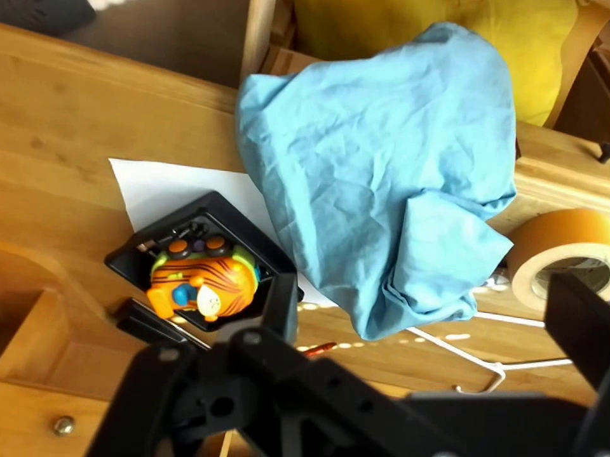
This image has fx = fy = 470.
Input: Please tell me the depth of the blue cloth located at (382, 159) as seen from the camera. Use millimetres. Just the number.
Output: 407
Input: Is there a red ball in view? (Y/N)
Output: N.
